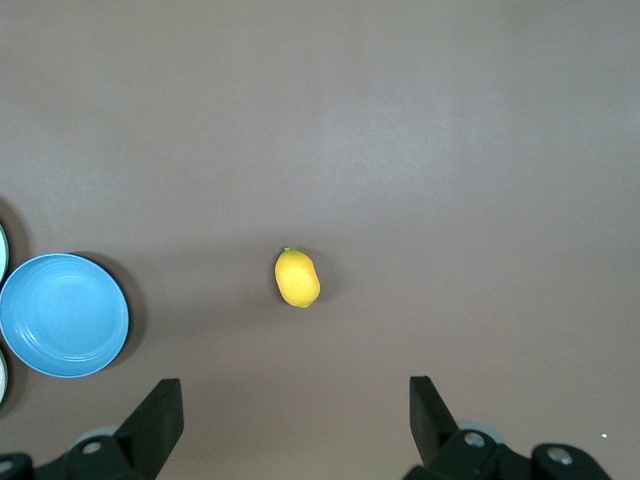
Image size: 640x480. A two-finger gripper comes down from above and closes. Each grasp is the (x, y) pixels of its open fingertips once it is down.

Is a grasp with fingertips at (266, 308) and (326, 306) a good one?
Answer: No

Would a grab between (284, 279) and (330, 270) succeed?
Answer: No

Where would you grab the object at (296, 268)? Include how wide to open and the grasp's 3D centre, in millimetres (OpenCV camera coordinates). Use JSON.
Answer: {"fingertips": [[272, 285], [322, 269]], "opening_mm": 77, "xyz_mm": [-37, 53, 574]}

